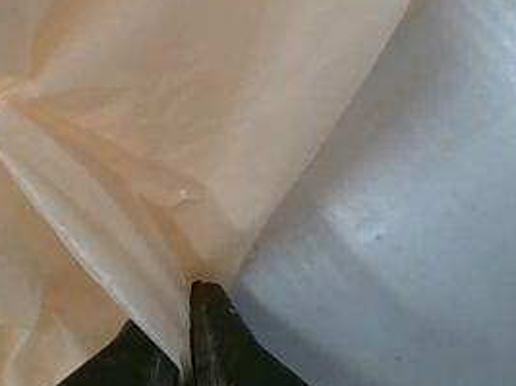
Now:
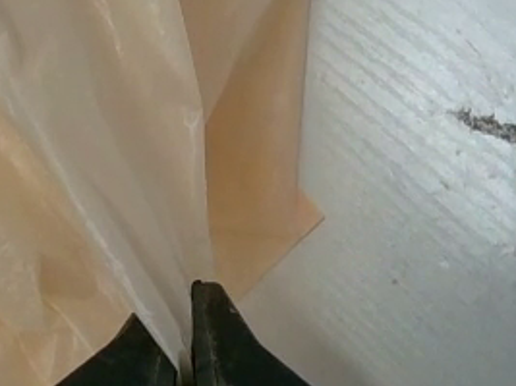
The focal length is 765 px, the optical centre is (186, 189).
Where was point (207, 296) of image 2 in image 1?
on the gripper
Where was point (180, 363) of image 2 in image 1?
on the gripper
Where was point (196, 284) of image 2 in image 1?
on the gripper
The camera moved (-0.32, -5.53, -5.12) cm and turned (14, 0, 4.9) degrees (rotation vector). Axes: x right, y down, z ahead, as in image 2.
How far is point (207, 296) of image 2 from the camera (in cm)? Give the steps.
Match in image 1: it moves with the camera, so can't triangulate
Depth by eye ≈ 13.0 cm
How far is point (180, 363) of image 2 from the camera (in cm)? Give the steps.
Match in image 1: it moves with the camera, so can't triangulate
Depth by eye ≈ 10.0 cm
